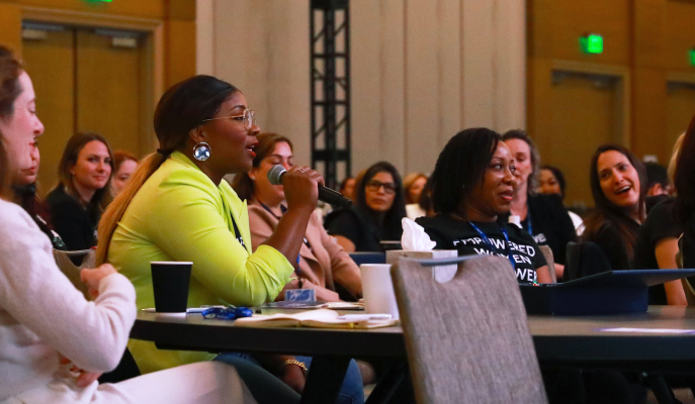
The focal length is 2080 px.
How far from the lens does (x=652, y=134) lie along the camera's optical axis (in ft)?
80.6

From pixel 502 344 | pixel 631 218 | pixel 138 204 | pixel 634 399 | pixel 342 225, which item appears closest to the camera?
pixel 502 344

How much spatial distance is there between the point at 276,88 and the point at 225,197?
1382 cm

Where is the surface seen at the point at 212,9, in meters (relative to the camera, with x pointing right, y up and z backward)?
(-1.17, 1.67, -18.04)

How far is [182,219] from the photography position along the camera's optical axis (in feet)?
14.8

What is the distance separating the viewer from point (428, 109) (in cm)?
2091

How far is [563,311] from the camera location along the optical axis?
402cm

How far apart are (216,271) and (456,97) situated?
1700 centimetres

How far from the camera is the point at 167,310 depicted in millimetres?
4077

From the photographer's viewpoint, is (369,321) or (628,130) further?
(628,130)

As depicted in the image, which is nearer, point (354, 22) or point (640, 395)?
point (640, 395)

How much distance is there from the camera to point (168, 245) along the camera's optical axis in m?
4.56

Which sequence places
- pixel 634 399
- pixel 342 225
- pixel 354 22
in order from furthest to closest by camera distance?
pixel 354 22
pixel 342 225
pixel 634 399

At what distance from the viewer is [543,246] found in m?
7.08

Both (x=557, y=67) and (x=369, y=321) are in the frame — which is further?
(x=557, y=67)

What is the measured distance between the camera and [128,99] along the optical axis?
17.4m

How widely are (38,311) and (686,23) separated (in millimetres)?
22832

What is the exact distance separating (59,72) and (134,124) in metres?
1.07

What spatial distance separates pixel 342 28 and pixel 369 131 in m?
1.22

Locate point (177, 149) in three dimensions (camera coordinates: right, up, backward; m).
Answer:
(-0.42, 0.13, -5.10)

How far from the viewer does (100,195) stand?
1103 cm

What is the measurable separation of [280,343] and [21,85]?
613 mm

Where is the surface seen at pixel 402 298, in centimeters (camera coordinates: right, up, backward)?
(8, -13, -287)
